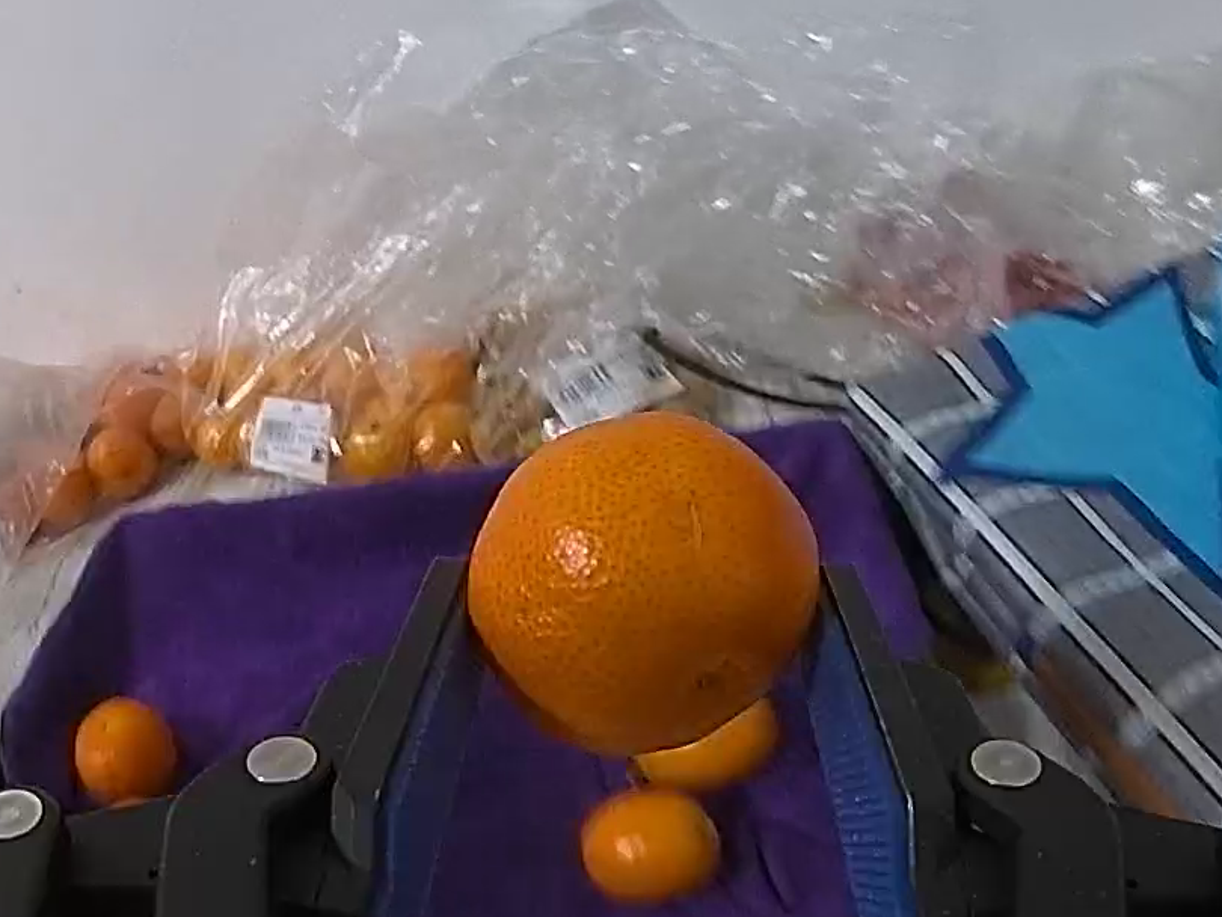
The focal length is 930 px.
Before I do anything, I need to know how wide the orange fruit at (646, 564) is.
3.9 cm.

